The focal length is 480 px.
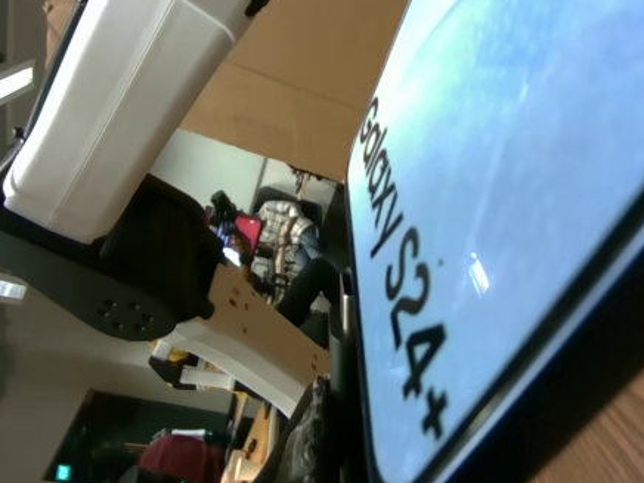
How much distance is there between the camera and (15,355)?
4630 millimetres

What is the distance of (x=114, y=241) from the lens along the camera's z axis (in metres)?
0.312

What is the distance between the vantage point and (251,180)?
3.653 meters

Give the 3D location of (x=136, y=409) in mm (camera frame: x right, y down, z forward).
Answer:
(-1677, 1534, 4528)

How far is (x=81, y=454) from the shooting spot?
13.766ft

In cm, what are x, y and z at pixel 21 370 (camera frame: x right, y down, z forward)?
(-270.8, 116.2, 456.7)

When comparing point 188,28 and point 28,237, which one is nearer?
point 188,28

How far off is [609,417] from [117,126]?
361mm

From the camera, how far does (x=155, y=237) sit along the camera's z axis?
1.083 ft

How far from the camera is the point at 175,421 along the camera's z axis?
4.492 m

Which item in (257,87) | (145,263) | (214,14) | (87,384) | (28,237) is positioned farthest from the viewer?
(87,384)

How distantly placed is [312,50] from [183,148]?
2.798m

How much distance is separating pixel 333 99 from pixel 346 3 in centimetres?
17.9

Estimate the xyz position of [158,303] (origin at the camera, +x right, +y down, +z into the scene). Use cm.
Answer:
(-10.8, 4.1, 32.9)

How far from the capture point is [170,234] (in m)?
0.340

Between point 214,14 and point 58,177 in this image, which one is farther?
point 58,177

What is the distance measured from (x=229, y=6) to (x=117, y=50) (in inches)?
2.17

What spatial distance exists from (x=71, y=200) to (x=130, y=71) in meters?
0.092

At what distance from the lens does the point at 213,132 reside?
100.0cm

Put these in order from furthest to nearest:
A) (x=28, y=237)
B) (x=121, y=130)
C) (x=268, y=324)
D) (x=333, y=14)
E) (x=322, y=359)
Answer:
(x=333, y=14) → (x=322, y=359) → (x=268, y=324) → (x=28, y=237) → (x=121, y=130)

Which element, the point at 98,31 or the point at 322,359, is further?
the point at 322,359

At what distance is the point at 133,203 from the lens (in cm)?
32.5

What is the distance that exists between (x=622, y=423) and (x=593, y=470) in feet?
0.142
